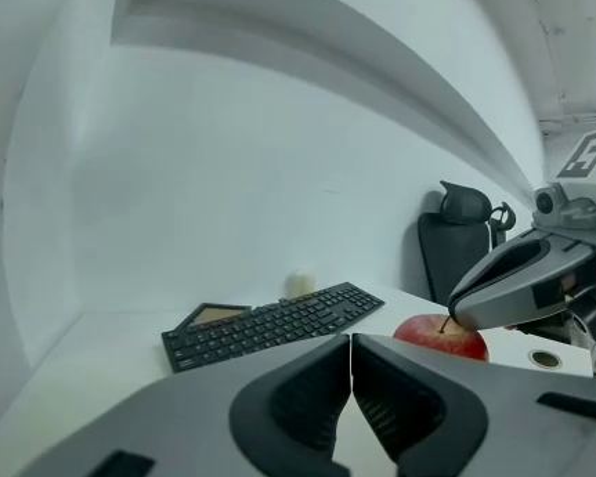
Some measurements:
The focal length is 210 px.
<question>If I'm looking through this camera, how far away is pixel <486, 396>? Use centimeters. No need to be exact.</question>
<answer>approximately 3 centimeters</answer>
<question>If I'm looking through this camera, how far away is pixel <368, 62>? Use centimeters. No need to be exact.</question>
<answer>approximately 53 centimeters</answer>
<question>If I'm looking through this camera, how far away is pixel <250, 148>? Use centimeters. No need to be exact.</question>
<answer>approximately 48 centimeters</answer>
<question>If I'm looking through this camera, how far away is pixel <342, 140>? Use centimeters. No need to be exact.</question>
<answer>approximately 56 centimeters</answer>
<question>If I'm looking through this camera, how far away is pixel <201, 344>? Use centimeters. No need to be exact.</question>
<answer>approximately 29 centimeters</answer>
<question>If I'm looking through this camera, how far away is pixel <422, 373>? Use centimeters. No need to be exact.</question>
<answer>approximately 5 centimeters</answer>
